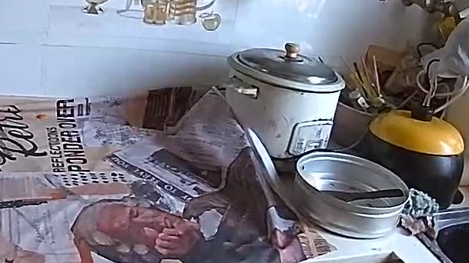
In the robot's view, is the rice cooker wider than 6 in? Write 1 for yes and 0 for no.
1
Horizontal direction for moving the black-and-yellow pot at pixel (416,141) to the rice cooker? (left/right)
Left
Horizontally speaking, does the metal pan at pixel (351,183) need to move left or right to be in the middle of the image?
Left
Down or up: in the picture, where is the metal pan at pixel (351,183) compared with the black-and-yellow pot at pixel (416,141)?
Down
